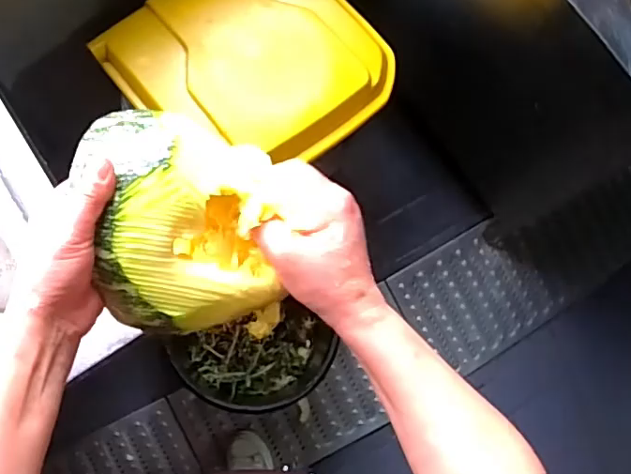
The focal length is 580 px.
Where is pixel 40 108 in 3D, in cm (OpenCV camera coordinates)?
(-55.1, -27.9, 107.5)

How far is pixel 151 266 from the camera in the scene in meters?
0.36

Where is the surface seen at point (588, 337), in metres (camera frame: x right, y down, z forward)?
(0.762, 0.244, 1.430)

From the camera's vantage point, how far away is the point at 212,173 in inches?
14.87

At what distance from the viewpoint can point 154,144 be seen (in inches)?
14.24

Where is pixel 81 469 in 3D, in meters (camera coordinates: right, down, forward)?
(-0.532, 0.549, 1.191)

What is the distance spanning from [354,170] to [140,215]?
1127 mm

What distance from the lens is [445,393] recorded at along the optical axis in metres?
0.35

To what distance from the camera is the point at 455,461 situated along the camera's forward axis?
34.0cm

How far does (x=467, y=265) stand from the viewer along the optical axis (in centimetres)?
144.5

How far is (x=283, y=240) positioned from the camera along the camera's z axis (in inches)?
14.73

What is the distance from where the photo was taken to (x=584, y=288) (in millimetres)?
1444

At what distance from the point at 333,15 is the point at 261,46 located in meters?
0.14

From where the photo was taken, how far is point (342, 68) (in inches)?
34.69
